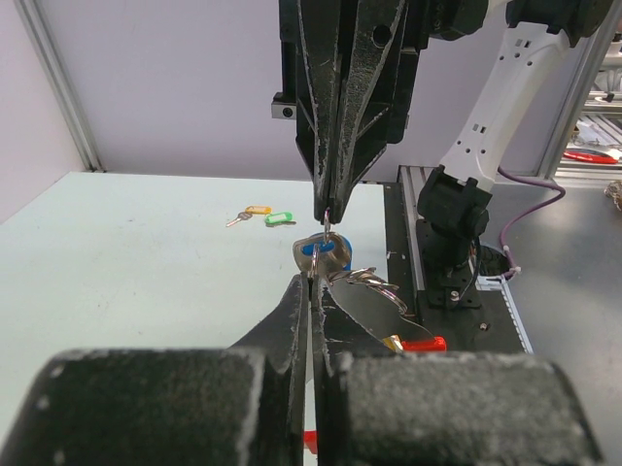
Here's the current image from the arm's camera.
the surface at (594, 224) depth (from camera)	672 mm
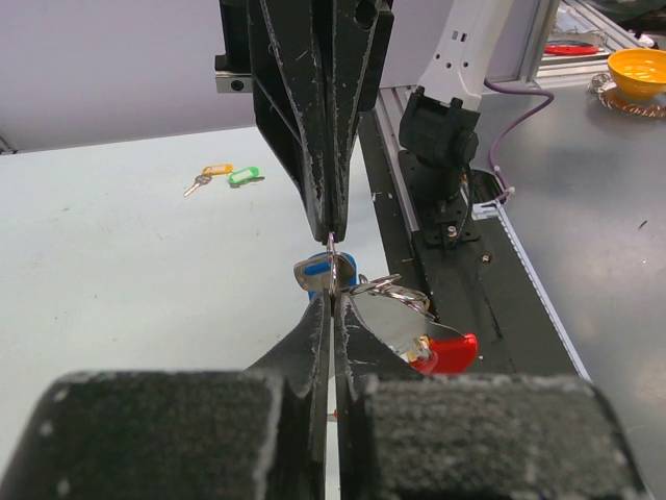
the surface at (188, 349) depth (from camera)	445 mm
